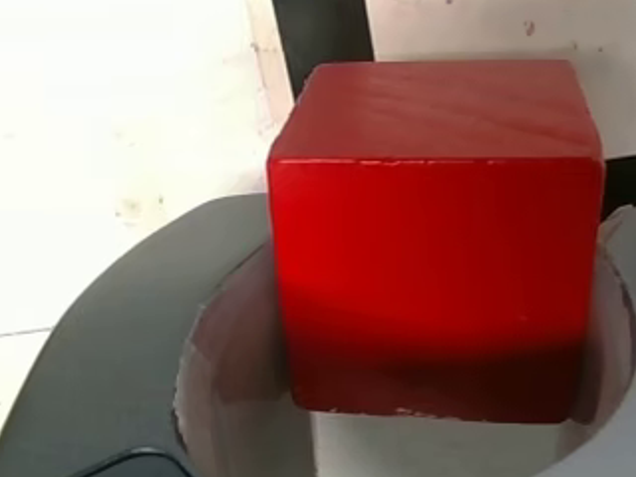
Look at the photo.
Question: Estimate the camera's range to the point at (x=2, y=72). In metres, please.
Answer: 0.17 metres

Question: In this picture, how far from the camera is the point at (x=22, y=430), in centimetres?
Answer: 8 centimetres

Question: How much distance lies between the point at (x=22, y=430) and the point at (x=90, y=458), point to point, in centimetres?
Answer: 1 centimetre

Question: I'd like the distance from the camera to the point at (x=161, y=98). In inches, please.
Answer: 7 inches

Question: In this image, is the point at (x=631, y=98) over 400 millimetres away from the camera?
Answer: no

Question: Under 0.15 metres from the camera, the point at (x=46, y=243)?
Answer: no

